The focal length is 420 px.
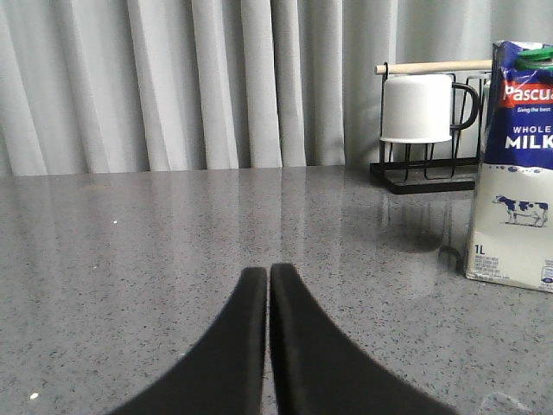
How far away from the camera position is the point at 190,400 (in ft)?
0.20

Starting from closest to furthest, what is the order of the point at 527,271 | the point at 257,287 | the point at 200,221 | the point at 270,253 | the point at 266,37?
the point at 257,287
the point at 527,271
the point at 270,253
the point at 200,221
the point at 266,37

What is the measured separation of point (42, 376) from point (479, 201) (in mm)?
352

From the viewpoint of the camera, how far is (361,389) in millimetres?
63

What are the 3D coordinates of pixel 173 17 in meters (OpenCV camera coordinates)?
(-0.180, -0.295, 0.740)

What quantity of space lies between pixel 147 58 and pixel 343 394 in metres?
0.75

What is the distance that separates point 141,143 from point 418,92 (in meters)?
0.51

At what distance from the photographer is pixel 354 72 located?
2.500 ft

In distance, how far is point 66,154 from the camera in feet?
2.61

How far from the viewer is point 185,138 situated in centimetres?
79.9

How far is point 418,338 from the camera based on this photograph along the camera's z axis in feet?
0.99

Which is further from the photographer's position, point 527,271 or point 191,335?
point 527,271

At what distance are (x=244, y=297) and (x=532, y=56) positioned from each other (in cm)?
32.8

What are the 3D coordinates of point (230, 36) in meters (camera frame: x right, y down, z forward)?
(-0.081, -0.264, 0.743)

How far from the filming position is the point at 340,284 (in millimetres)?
377

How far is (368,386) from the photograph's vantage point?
0.06m

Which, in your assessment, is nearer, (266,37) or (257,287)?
(257,287)

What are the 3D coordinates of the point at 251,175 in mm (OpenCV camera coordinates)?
(-45, -23, 740)

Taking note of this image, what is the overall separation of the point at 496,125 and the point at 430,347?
0.17 meters

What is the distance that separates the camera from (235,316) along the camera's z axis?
0.09 metres

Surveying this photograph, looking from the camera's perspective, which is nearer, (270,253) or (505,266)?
(505,266)

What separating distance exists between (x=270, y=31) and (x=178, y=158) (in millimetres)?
283

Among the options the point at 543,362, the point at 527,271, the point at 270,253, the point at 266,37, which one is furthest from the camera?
the point at 266,37
